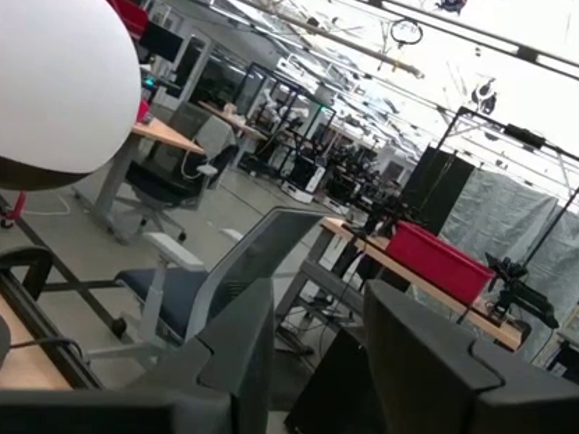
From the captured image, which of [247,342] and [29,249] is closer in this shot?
[247,342]

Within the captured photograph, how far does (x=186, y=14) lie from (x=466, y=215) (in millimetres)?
3973

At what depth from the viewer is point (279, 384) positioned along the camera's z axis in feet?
7.87

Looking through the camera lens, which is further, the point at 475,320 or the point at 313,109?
the point at 313,109

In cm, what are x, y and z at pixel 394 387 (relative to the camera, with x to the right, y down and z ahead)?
(2.0, 3.2, 8.4)

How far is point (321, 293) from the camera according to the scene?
9.929ft

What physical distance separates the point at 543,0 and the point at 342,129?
2321 mm

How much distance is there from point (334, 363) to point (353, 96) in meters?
3.95

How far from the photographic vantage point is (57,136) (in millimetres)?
352

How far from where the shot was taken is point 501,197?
3817 millimetres

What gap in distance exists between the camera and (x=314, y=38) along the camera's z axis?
5.34 meters

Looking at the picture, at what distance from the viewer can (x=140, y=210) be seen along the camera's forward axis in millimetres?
3336

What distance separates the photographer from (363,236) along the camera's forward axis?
2.63 metres

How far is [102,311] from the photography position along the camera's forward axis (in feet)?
7.08

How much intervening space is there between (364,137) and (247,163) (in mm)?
1445

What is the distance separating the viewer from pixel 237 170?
5572 millimetres

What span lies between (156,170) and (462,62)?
11.582 ft

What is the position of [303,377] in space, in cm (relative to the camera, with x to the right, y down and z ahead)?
(8.0, 92.8, 258.9)

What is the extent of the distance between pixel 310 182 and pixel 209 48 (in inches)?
76.56

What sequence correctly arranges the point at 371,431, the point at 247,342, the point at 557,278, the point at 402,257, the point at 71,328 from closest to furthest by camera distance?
the point at 247,342
the point at 71,328
the point at 371,431
the point at 402,257
the point at 557,278

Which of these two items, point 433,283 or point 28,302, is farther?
point 433,283

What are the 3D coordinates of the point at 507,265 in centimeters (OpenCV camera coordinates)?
(126.0, 28.3, 263.4)

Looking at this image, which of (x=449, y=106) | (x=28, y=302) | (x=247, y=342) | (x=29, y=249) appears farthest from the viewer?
(x=449, y=106)
